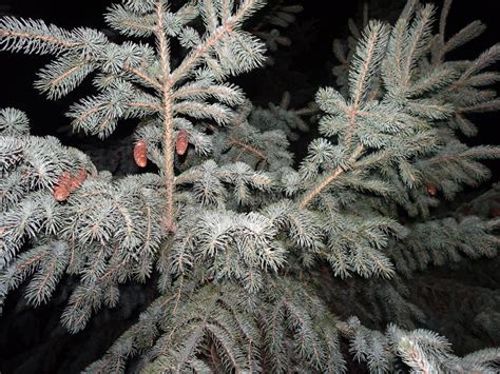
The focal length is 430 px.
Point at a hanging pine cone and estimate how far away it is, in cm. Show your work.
Pixel: (62, 188)
Edge pixels: (58, 200), (66, 172)
Span in pixels = √((66 − 58)² + (200 − 172)²) = 29 px
Real span ≈ 7.0 cm
Depth = focal length × real span ÷ span in pixels = 430 × 7.0 ÷ 29 = 103.8 cm
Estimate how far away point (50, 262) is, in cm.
112.1
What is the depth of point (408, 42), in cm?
122.1
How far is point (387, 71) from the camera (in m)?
1.201
